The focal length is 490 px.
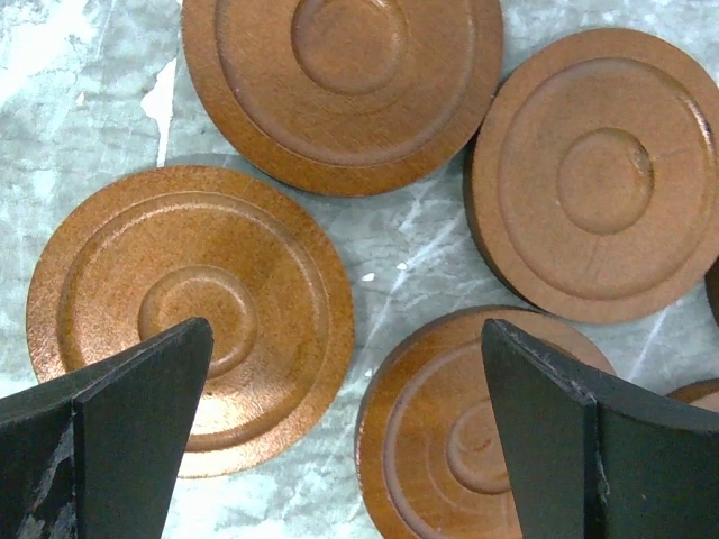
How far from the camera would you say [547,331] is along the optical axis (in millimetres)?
184

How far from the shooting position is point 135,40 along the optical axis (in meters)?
0.166

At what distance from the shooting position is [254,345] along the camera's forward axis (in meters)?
0.174

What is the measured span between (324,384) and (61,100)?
0.437 feet

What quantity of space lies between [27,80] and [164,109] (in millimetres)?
45

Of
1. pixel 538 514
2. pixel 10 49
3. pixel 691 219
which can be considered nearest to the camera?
pixel 538 514

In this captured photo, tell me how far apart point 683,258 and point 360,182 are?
0.130 meters

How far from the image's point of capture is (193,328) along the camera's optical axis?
13.7 centimetres

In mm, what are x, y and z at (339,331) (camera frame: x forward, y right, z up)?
(174, -7, -22)

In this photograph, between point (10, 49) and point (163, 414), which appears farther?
point (10, 49)

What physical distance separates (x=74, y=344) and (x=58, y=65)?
0.094 metres

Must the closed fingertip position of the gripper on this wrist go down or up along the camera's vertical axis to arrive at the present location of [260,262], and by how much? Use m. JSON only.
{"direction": "up", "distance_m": 0.021}

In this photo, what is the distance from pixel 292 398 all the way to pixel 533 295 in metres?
0.096

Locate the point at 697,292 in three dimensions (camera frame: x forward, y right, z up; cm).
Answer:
(20.2, 14.2, -1.0)

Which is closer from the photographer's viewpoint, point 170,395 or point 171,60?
point 170,395

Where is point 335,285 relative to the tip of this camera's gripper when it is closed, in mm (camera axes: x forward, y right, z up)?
(23, -4, 12)

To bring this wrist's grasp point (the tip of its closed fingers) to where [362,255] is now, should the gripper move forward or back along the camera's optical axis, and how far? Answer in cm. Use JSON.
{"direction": "forward", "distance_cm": 3.4}

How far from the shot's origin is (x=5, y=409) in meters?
0.080

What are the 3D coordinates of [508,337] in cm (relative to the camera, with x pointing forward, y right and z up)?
(12.2, 3.7, -1.7)

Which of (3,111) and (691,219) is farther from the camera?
(691,219)

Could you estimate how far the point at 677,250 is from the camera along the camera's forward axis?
0.188m

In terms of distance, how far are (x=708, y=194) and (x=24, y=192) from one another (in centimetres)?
25.2

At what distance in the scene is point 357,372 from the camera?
0.187 m

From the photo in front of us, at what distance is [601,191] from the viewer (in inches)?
7.28

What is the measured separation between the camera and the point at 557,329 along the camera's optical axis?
18.4 cm

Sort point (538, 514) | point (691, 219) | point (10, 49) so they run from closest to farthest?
point (538, 514), point (10, 49), point (691, 219)

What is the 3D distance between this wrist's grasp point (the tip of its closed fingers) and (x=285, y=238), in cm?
4.1
